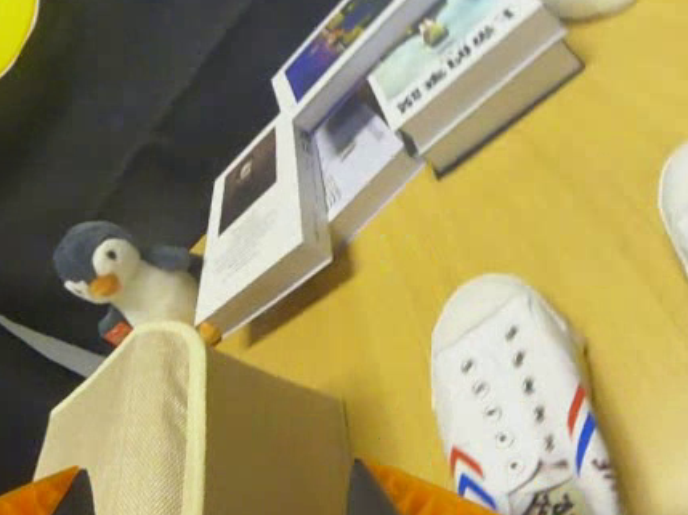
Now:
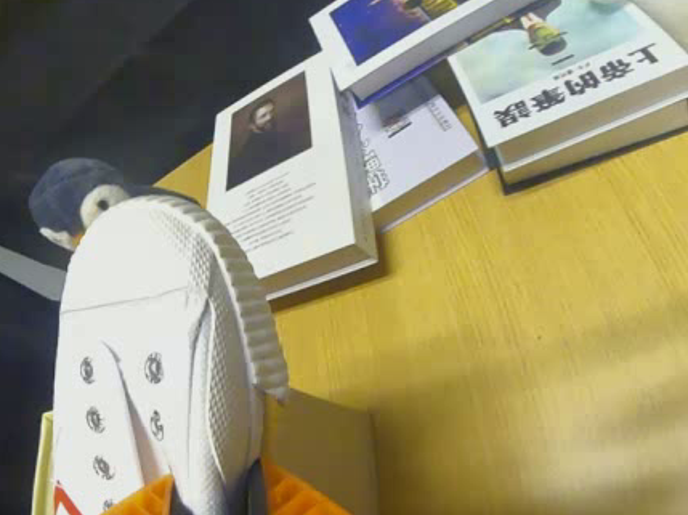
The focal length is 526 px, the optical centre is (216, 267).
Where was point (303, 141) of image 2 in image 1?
[271, 179]
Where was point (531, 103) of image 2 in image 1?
[423, 87]
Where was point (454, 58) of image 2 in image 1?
[372, 76]
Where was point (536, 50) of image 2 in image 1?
[428, 46]
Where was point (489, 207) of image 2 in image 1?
[427, 193]
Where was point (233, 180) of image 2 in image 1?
[223, 226]
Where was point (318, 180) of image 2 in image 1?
[278, 203]
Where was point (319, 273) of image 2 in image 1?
[288, 282]
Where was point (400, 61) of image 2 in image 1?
[329, 90]
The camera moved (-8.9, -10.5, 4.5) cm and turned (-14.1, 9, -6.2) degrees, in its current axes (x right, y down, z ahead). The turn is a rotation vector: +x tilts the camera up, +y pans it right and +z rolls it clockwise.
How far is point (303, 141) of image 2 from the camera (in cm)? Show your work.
Match in image 1: (271, 179)
Lens distortion: too large to triangulate
Estimated depth ≈ 47.6 cm
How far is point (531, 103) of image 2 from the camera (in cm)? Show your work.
Match in image 1: (423, 87)
Lens distortion: too large to triangulate
Estimated depth ≈ 30.1 cm
